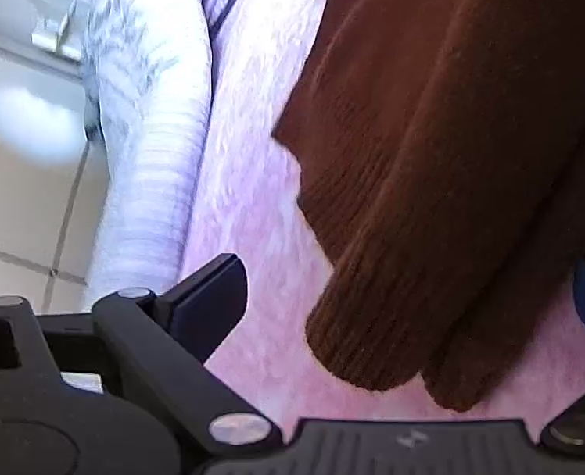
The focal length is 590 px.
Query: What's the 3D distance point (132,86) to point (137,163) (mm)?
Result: approximately 317 mm
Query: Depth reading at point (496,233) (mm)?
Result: approximately 141 mm
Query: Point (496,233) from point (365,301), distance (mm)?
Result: approximately 41 mm
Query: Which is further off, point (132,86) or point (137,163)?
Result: point (132,86)
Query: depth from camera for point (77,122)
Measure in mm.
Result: approximately 2182 mm
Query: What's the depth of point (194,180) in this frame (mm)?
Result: approximately 807 mm
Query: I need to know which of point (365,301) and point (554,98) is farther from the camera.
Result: point (365,301)
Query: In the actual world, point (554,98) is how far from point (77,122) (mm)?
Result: approximately 2294 mm
